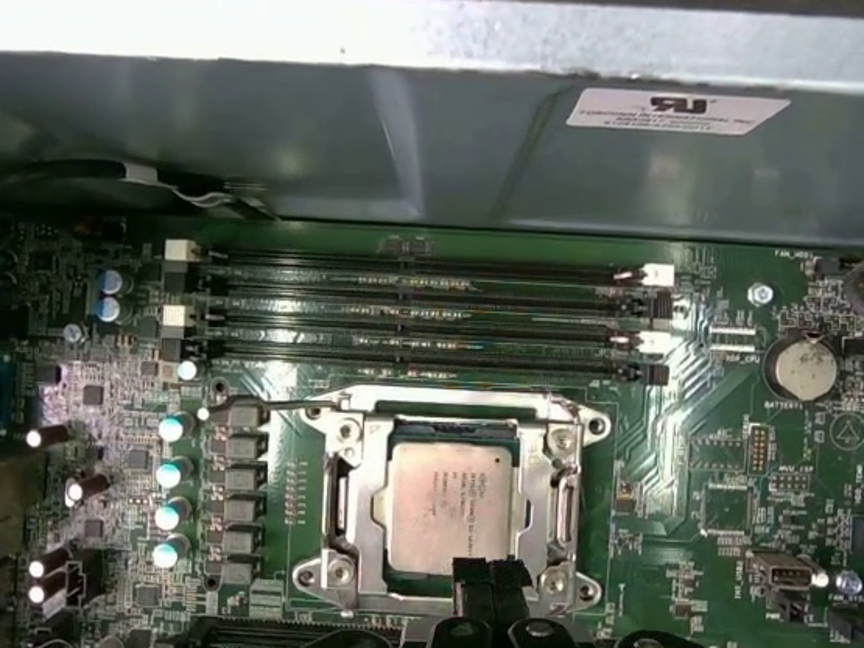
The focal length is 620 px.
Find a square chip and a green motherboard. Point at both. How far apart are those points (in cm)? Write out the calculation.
Square chip: at (450, 489), depth ~ 19.7 cm
Green motherboard: at (720, 365), depth ~ 20.5 cm
Difference in the image plane ~ 9.8 cm
Depth difference = 20.5 - 19.7 = 0.8 cm
Distance = sqrt(difference in the image plane**2 + depth difference**2) = sqrt(9.8**2 + 0.8**2) = 9.8 cm
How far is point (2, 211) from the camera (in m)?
0.205
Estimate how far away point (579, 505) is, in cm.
20.4
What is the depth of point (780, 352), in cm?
19.9
